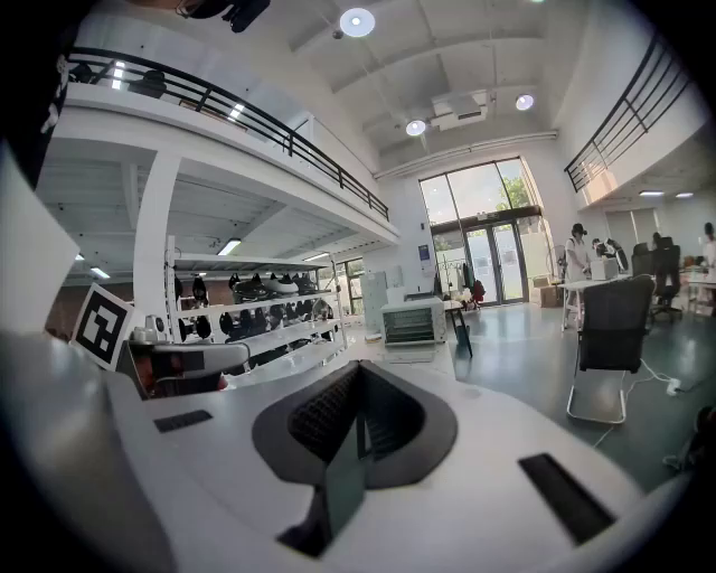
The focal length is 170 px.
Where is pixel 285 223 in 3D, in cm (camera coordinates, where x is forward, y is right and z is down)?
(309.9, -151.0, -113.8)

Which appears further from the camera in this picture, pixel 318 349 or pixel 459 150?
pixel 459 150

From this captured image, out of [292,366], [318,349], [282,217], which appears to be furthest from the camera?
[282,217]

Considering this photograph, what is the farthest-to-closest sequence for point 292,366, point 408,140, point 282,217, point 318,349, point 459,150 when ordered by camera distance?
1. point 408,140
2. point 459,150
3. point 282,217
4. point 318,349
5. point 292,366

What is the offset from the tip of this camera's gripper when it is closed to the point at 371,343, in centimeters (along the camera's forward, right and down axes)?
(114.0, 8.4, 42.6)

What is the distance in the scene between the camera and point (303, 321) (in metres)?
2.56

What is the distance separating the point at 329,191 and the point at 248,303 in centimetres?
194.4

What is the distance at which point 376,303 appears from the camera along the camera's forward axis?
5.20 meters

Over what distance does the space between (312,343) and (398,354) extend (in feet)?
6.83

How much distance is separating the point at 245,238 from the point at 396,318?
10.936 ft

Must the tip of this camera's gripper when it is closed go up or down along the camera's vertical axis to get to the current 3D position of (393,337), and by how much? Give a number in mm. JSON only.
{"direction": "down", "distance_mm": 339}

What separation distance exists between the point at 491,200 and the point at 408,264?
305.0 cm

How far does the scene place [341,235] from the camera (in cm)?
408.6

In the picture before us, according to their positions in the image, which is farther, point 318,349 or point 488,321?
point 488,321

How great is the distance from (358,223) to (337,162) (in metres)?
1.63

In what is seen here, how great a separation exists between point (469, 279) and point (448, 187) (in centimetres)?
277.0

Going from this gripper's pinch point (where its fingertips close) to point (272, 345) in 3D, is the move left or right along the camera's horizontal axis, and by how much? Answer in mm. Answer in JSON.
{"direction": "left", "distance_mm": 891}

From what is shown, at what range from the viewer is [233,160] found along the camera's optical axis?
4.015 feet

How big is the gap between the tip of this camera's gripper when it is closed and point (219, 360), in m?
0.16

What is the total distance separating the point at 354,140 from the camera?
3850 millimetres

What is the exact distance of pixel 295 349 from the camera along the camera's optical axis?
2453mm

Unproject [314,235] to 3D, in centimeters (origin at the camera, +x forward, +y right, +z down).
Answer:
(414.8, -119.8, -114.8)

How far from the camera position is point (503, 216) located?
3.66 metres

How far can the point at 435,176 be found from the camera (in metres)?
4.46

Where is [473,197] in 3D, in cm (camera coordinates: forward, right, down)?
(402.0, 318.5, -236.5)

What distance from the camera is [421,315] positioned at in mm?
1039

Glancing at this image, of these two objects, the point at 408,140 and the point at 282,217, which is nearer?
the point at 282,217
